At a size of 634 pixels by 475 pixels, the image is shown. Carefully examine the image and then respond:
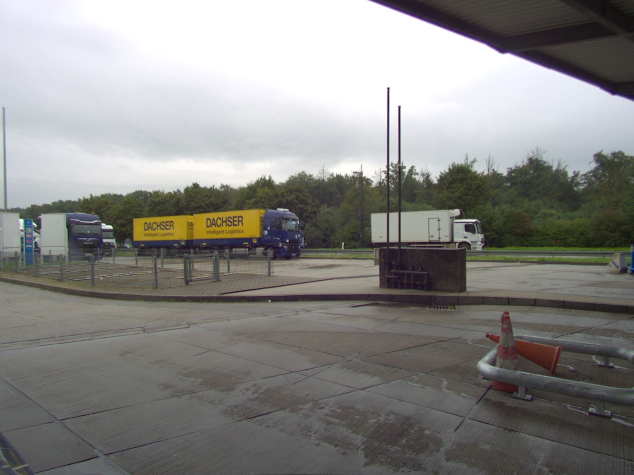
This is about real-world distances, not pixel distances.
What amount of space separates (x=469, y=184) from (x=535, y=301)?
37293mm

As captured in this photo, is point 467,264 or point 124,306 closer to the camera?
point 124,306

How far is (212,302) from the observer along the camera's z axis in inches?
371

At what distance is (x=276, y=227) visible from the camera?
30310 mm

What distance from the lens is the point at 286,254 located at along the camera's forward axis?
3042cm

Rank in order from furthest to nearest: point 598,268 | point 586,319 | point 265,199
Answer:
point 265,199
point 598,268
point 586,319

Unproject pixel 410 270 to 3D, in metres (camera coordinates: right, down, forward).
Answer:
(2.42, 0.82, 10.34)

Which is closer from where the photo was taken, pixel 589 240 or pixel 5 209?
pixel 5 209

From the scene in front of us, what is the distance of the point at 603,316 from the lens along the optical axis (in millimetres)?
7395

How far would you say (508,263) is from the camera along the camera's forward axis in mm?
23919

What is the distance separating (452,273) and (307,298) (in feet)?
11.7

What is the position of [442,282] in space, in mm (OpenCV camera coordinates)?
(3075, 1080, 9884)

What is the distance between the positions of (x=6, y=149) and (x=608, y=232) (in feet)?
155

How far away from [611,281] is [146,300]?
14.7 m

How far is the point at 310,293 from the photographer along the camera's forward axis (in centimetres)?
977

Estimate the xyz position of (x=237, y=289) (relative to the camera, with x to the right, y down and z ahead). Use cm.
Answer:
(-219, 140, 1084)

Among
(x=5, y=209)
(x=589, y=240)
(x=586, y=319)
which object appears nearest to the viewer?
(x=586, y=319)

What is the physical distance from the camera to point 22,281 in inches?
575

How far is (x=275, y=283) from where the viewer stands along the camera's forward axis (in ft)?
40.8

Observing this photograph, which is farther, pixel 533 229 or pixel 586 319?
pixel 533 229

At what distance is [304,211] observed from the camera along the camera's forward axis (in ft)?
176

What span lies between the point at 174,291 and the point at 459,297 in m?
7.27

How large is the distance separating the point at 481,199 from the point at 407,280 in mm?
35730
